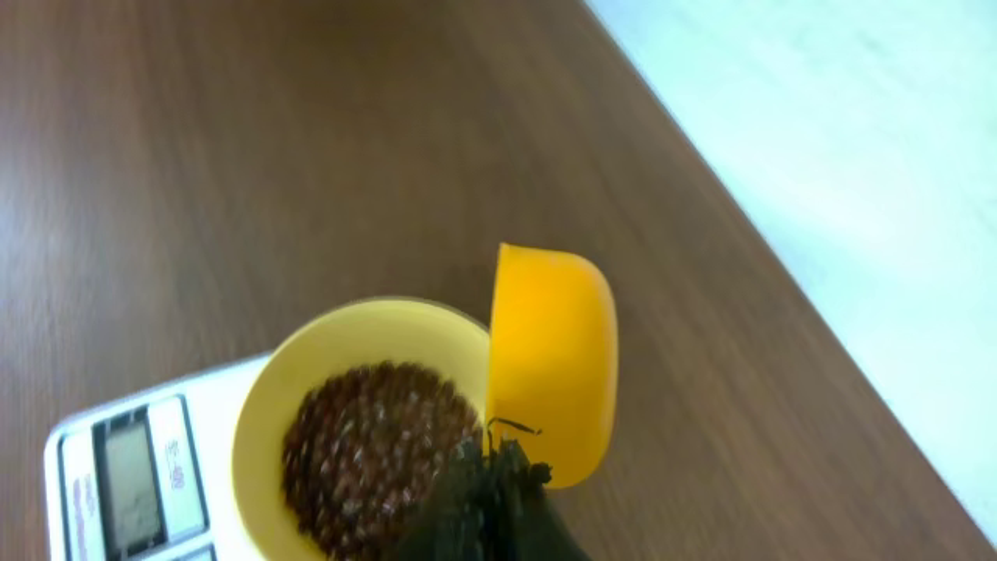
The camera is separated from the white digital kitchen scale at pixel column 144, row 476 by 9.1 in.
